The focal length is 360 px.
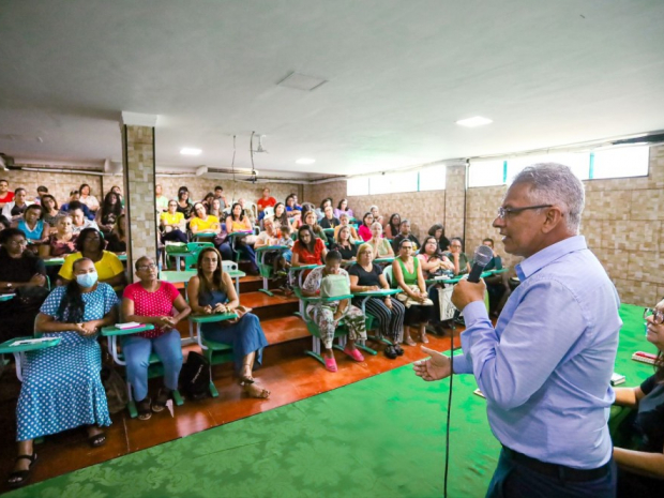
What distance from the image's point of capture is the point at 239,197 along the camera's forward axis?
12.1 meters

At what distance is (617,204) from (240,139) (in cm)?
645

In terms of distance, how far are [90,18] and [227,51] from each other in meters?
0.86

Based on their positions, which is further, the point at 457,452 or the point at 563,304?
the point at 457,452

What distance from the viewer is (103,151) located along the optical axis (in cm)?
742

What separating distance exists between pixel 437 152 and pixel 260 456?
6462 mm

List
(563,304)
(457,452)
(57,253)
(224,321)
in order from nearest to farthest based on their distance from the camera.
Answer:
(563,304)
(457,452)
(224,321)
(57,253)

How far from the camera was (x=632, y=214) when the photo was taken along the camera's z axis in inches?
232

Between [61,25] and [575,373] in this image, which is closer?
[575,373]

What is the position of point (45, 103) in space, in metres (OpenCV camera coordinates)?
(-3.15, -1.60, 3.95)

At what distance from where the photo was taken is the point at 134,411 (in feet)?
10.4

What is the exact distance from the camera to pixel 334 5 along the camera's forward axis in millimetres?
2084

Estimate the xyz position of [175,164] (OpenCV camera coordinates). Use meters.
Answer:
(-4.25, -2.29, 9.75)

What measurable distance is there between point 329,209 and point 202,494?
6.72 meters

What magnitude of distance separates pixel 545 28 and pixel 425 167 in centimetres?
682

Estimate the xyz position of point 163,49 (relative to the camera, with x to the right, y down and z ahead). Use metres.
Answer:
(-1.24, -1.46, 2.65)

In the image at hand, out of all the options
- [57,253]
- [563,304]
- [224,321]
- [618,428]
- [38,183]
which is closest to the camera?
[563,304]

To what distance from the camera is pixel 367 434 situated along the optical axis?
9.36 feet

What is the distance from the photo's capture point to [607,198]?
6189 millimetres

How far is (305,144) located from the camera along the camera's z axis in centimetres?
658

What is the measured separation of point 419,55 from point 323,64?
755mm

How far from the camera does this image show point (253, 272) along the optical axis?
6.58m
